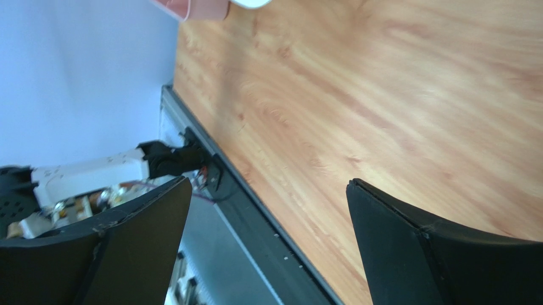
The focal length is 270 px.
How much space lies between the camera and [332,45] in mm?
352

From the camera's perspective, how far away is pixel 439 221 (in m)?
0.085

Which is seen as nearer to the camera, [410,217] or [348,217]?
[410,217]

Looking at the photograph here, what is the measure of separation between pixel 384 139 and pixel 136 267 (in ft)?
0.967

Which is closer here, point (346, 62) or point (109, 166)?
point (346, 62)

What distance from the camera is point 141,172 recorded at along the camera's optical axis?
588 mm

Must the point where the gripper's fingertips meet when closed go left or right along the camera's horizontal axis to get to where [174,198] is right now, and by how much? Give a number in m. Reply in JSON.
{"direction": "left", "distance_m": 0.043}

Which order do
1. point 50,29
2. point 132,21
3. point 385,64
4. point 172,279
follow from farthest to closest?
1. point 172,279
2. point 132,21
3. point 50,29
4. point 385,64

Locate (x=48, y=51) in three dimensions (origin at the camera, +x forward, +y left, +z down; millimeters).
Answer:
(666, 541, -248)

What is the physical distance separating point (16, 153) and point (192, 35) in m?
0.594

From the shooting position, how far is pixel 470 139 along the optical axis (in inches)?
9.93

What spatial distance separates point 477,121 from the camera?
0.245m

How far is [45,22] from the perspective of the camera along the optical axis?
0.630 m

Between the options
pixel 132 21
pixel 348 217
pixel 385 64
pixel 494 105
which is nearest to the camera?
pixel 494 105

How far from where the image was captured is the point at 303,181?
438 millimetres

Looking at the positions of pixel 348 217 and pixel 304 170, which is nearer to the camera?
pixel 348 217

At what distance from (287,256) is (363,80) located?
0.338 meters

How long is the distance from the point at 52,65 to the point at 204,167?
0.464 metres

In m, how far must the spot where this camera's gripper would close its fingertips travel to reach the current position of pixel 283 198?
0.346

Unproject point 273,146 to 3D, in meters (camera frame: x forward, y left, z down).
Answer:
(0.484, -0.010, -0.009)

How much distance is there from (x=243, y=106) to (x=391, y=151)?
30.5cm

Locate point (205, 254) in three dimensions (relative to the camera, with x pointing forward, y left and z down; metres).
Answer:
(0.826, 0.190, 0.313)

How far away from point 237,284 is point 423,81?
62.2 cm

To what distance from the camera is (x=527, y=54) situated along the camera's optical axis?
0.213 meters

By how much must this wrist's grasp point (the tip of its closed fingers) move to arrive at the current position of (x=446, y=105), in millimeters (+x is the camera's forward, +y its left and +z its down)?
(113, -174, -62)

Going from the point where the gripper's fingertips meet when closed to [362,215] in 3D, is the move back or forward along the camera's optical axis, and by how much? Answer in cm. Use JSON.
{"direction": "back", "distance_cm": 2.6}

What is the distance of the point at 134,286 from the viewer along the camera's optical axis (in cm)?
9.1
